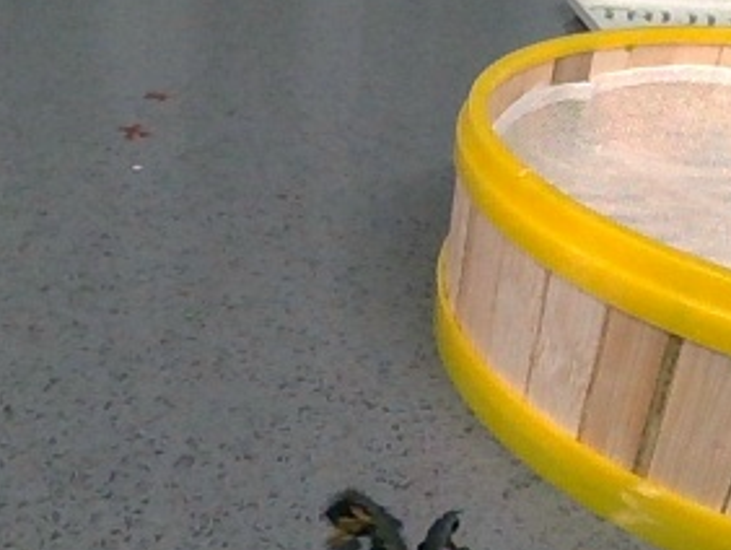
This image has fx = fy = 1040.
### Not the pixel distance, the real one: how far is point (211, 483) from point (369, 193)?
~0.183m

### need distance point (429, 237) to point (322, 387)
~0.104m

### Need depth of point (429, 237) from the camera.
~0.368m

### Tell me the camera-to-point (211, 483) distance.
~0.239m

